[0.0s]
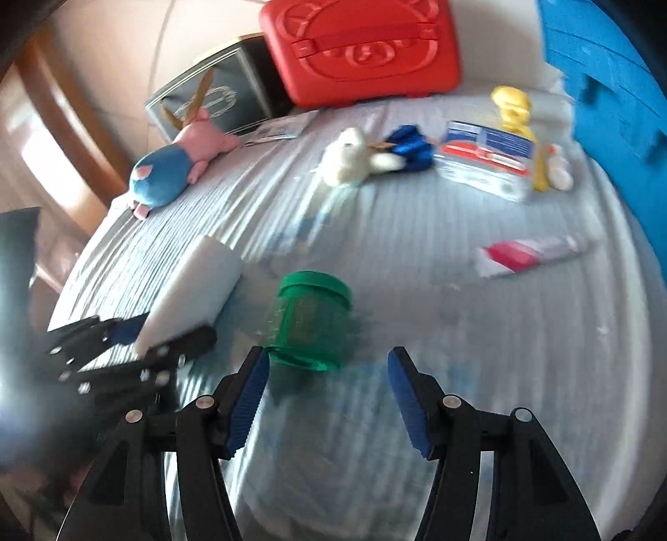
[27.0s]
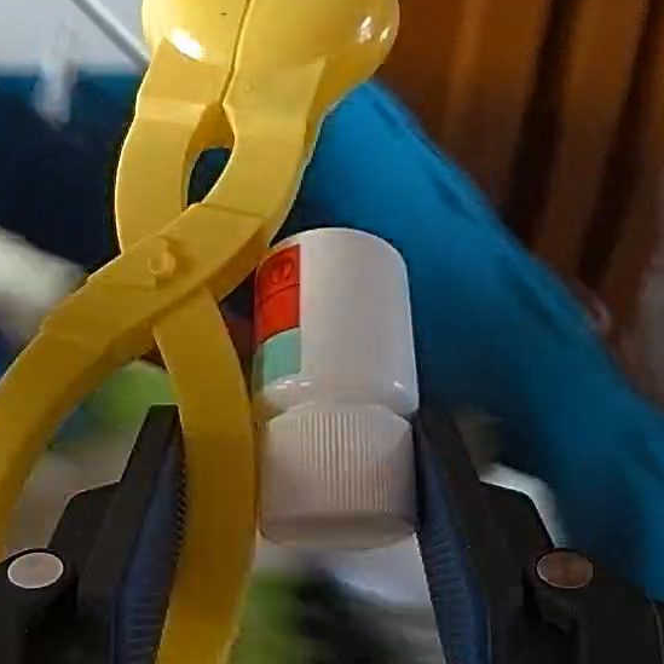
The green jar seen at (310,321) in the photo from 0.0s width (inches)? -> 1.5
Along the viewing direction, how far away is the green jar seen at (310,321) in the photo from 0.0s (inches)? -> 4.6
